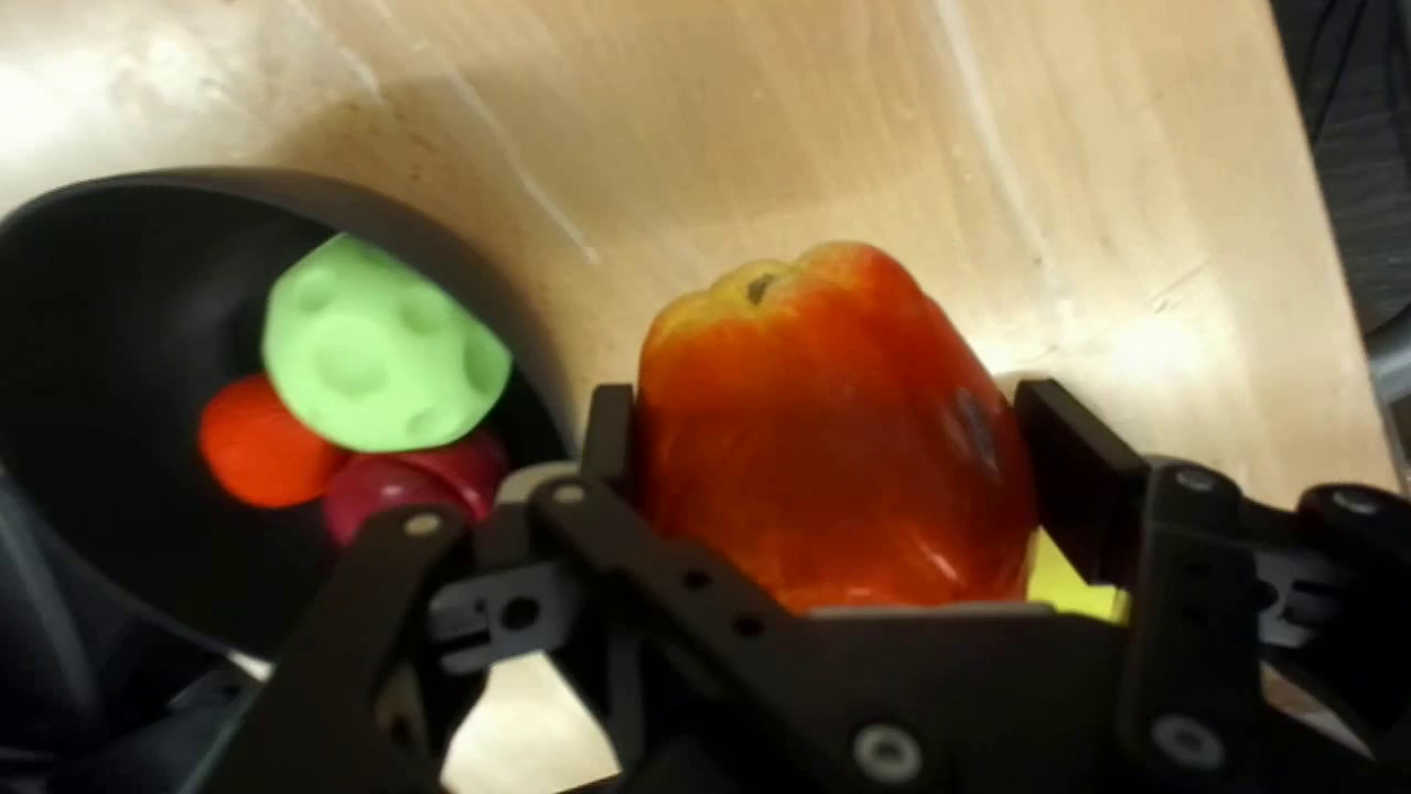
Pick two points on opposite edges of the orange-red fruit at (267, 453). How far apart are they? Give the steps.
True size: about 4.4 cm
Edges: (210, 400), (315, 499)
Size in the image = sqrt((315 - 210)^2 + (499 - 400)^2) = 144 px
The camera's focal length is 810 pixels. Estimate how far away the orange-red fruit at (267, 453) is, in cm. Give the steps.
Depth = focal length * true size / size in the image = 810 * 4.4 / 144 = 24.8 cm
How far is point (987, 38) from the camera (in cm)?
22.0
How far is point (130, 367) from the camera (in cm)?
25.2
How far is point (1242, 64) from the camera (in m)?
0.211
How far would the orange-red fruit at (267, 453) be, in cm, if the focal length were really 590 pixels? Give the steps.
Depth = focal length * true size / size in the image = 590 * 4.4 / 144 = 18.0 cm
